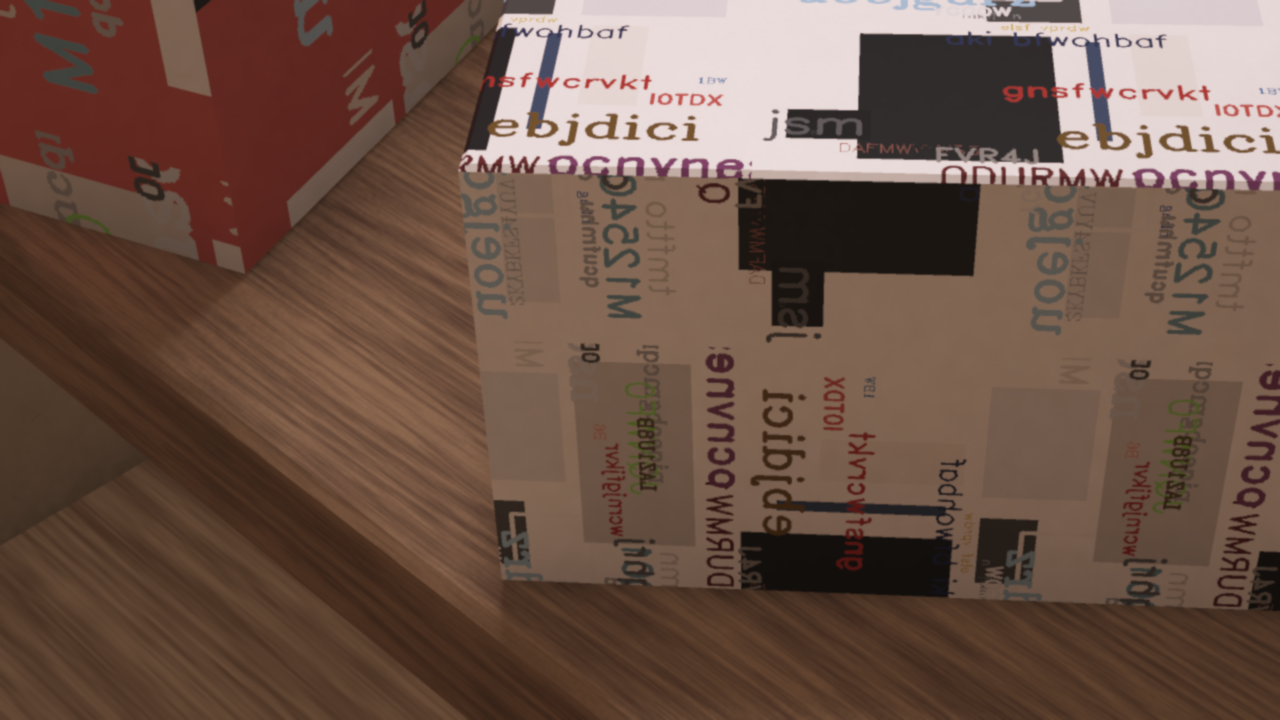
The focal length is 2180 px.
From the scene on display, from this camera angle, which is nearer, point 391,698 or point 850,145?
point 850,145

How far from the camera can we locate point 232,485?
37.3 centimetres

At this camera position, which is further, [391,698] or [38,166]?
[391,698]

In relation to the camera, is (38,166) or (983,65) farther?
(38,166)

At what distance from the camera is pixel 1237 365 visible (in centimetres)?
29.1

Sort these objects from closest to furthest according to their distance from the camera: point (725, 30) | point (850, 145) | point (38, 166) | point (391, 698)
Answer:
point (850, 145)
point (725, 30)
point (38, 166)
point (391, 698)

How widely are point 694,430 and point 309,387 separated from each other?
0.088m

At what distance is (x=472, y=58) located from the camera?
0.447m

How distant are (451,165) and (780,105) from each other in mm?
139

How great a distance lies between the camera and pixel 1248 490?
0.305 metres

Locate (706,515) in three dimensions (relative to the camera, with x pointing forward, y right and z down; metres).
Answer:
(0.318, 0.010, 0.023)

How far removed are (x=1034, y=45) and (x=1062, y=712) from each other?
9.4 centimetres

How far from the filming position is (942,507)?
0.312 meters

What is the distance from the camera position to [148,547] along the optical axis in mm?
1282

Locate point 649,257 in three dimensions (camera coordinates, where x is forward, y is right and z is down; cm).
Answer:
(28.8, 0.1, -1.4)

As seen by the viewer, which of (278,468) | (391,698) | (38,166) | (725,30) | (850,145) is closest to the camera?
(850,145)

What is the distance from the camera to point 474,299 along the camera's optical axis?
0.296m

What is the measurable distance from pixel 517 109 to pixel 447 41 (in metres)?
0.151

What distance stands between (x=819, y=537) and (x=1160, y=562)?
49mm

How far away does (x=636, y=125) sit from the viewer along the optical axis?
28.8cm

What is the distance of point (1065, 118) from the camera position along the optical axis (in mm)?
285

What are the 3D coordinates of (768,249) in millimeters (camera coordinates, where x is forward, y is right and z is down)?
(286, 17, -15)

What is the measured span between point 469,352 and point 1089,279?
0.413ft
